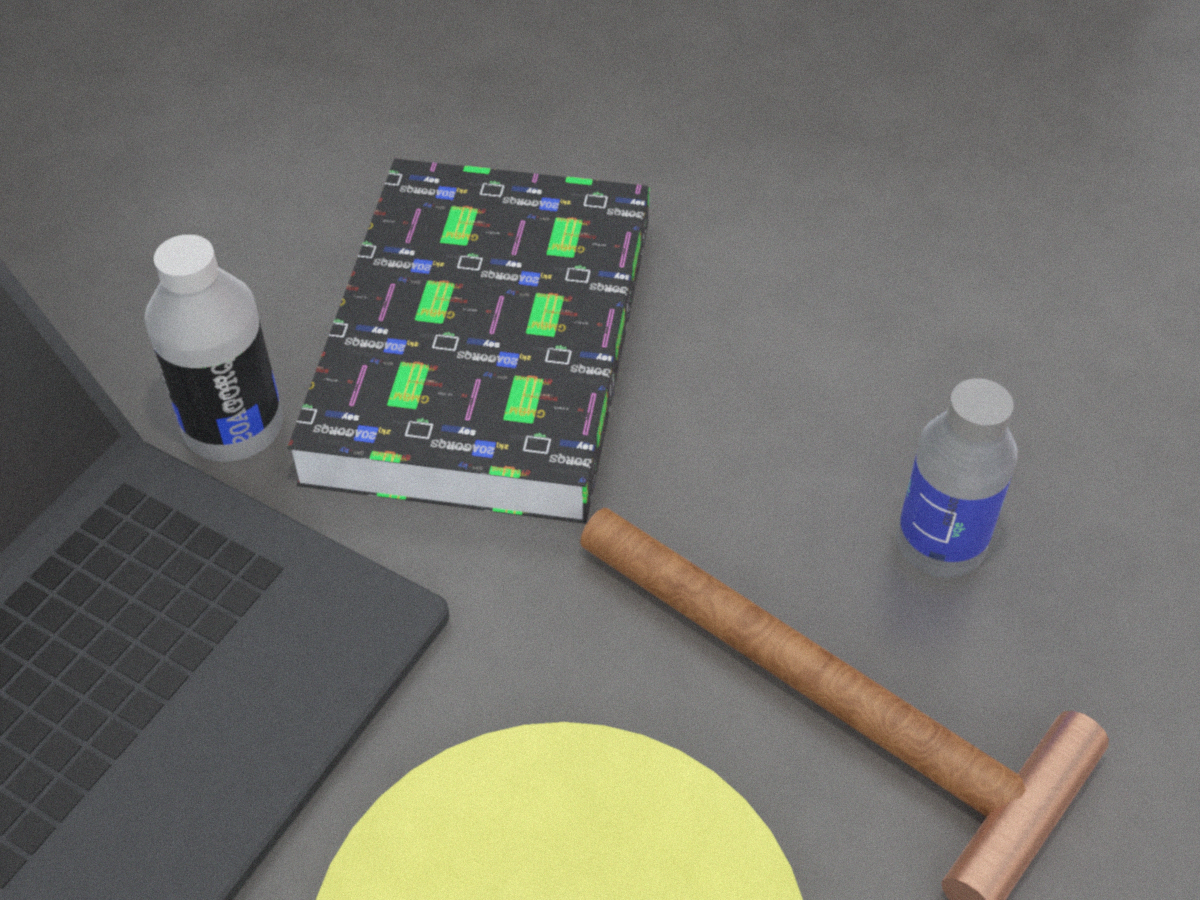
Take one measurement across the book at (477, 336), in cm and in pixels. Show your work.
Physical span ≈ 16.9 cm
Opposite edges: (339, 308), (618, 366)
Span in the image = √((618 - 339)² + (366 - 308)²) = 285 px
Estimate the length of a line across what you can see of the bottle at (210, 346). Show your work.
Physical span ≈ 5.6 cm
Opposite edges: (159, 363), (261, 331)
Span in the image = √((261 - 159)² + (363 - 331)²) = 107 px
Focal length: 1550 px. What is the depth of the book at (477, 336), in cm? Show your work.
Distance = focal length · physical span / span in the image = 1550 · 16.9 / 285 = 91.9 cm
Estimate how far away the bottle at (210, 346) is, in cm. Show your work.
Distance = focal length · physical span / span in the image = 1550 · 5.6 / 107 = 81.1 cm
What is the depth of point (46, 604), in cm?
80.4
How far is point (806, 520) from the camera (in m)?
0.853
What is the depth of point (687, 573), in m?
0.800
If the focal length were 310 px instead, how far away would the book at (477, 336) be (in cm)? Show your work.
Distance = focal length · physical span / span in the image = 310 · 16.9 / 285 = 18.4 cm
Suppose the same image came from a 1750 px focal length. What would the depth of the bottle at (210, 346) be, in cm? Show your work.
Distance = focal length · physical span / span in the image = 1750 · 5.6 / 107 = 91.6 cm
